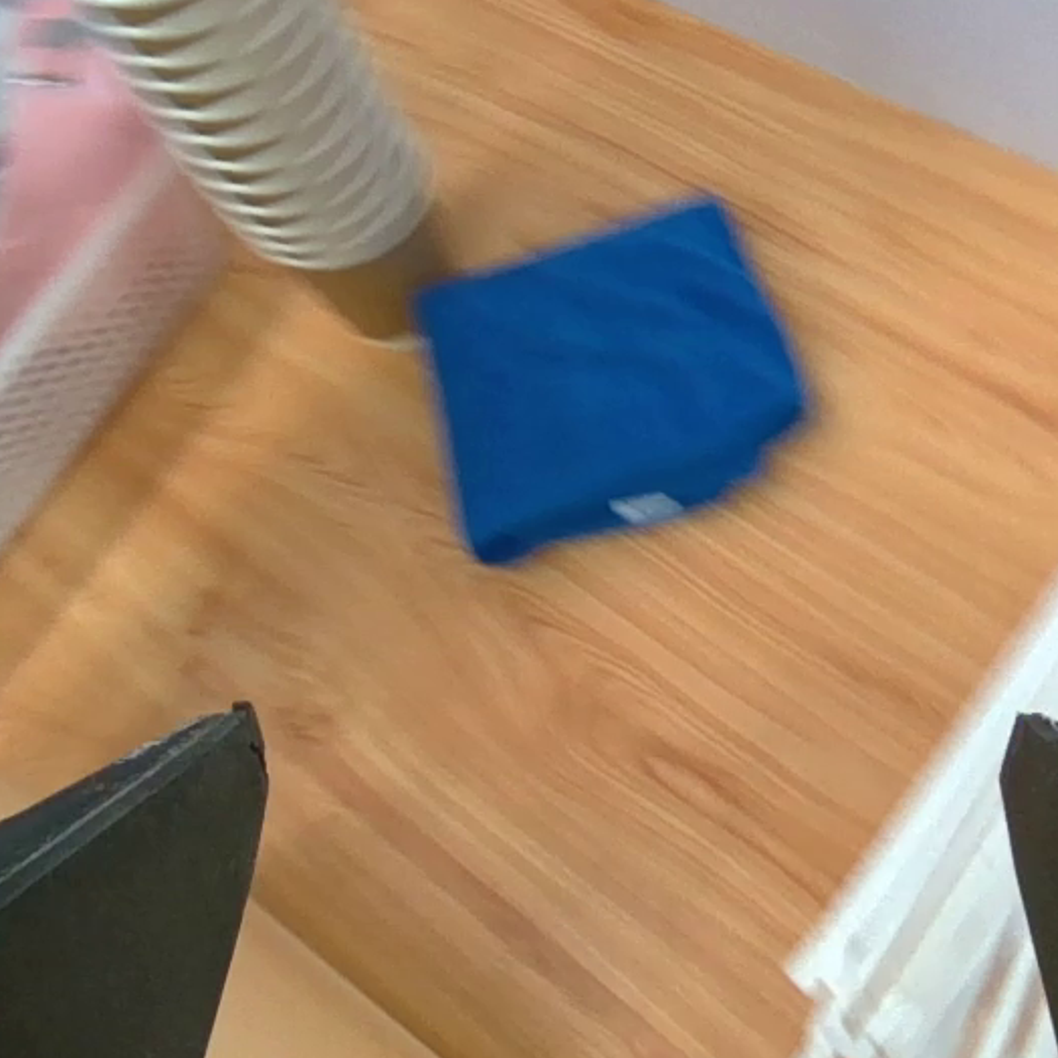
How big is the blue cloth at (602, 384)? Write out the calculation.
Physical size ~ 16.4 cm
Edge pixels: (447, 434), (782, 328)
Size in the image = sqrt((782 - 447)**2 + (434 - 328)**2) = 351 px
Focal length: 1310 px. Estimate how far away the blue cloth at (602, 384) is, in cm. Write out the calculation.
Depth = focal length * physical size / size in the image = 1310 * 16.4 / 351 = 61.2 cm
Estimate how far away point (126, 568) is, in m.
0.674
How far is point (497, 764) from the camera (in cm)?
58.2
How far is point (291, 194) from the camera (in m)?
0.562
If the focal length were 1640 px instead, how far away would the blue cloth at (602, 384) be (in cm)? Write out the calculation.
Depth = focal length * physical size / size in the image = 1640 * 16.4 / 351 = 76.6 cm
